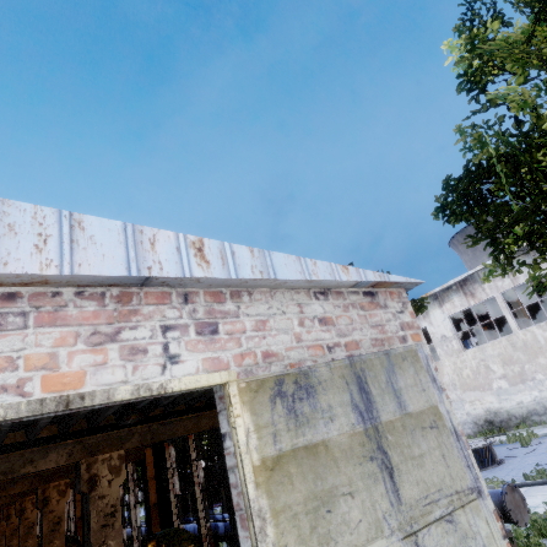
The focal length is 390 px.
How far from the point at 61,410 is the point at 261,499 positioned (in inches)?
72.4

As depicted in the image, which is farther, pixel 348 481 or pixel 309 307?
pixel 309 307

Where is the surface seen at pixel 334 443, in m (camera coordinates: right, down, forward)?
(0.63, 1.72, 4.09)

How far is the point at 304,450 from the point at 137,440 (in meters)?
6.35

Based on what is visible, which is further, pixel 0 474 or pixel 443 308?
pixel 443 308

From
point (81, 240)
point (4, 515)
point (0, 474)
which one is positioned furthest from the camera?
point (4, 515)

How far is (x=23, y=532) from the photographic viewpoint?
1665 cm

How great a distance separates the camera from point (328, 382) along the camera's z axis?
437cm

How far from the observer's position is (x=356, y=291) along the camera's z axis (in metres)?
5.74

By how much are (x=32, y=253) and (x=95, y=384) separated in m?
1.19

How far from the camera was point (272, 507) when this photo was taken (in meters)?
3.62

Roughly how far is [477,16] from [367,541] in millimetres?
11113

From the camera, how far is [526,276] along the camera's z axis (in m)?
23.7

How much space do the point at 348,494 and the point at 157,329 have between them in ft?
8.02

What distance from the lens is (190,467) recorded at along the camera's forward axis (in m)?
12.1

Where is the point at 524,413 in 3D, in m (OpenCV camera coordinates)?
(15.51, 8.62, 23.93)

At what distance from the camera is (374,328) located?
5.59m

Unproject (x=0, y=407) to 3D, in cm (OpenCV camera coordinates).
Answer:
(-193, 95, 298)

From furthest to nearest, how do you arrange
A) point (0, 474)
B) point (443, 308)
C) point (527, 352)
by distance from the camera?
point (443, 308)
point (527, 352)
point (0, 474)

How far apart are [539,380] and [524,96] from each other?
22097 mm

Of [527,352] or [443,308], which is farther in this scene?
[443,308]

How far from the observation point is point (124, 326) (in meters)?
3.71

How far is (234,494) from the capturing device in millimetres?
3823
